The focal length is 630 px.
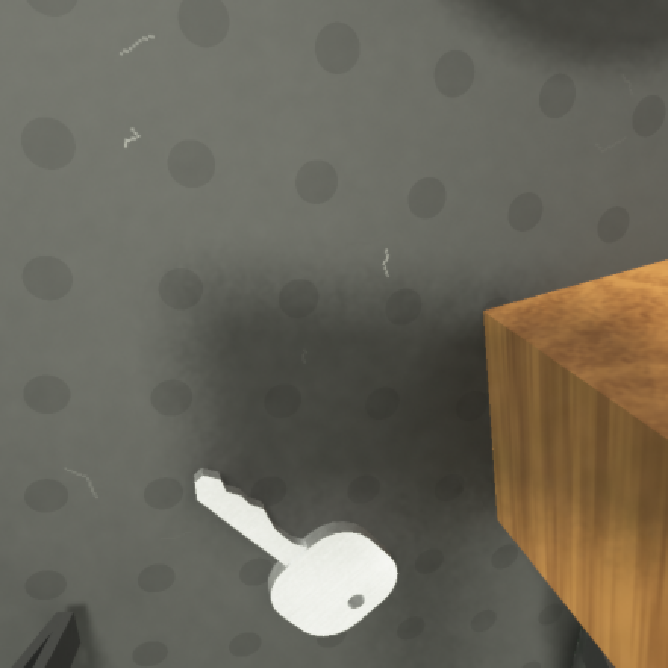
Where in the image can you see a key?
(309, 567)

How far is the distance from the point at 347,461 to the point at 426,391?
0.021m

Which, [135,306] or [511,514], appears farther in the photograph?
[511,514]

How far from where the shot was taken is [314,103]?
97 millimetres

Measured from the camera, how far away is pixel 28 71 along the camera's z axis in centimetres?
8.5

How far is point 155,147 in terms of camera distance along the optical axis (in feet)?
0.305

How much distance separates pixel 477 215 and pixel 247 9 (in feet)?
0.163

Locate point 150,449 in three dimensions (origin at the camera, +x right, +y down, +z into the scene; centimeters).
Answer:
(-3.2, 2.0, 11.1)

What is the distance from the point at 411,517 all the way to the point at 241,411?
0.152 ft

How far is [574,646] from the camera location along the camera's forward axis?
166 millimetres

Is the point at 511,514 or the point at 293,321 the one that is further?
the point at 511,514

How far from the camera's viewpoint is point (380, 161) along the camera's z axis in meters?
0.103

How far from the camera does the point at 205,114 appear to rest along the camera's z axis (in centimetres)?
9.3

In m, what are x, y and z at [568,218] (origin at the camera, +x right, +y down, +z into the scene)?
(0.043, -0.021, 0.116)

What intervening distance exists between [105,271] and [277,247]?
27 mm

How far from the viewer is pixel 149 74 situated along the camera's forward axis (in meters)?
0.089

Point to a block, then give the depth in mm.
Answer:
(643, 467), 83 mm

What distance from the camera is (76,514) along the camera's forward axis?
0.365ft
